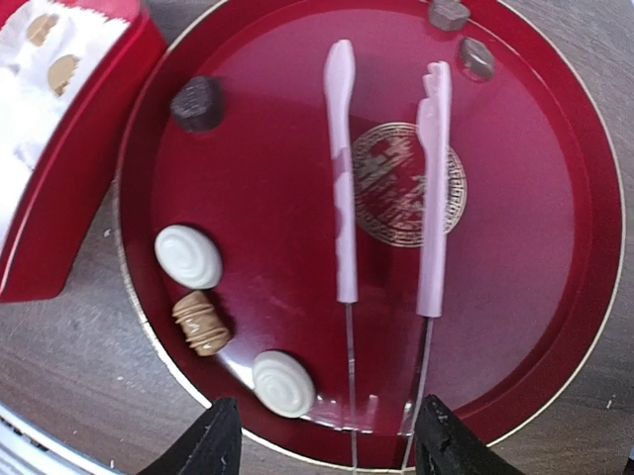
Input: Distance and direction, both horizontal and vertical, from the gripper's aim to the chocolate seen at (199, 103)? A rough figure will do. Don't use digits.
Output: Left by seven centimetres, then up by nine centimetres
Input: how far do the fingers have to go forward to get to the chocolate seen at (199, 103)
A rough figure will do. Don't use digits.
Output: Eleven centimetres
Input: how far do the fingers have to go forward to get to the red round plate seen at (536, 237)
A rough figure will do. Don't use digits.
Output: Ten centimetres
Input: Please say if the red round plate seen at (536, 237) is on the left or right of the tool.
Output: Right
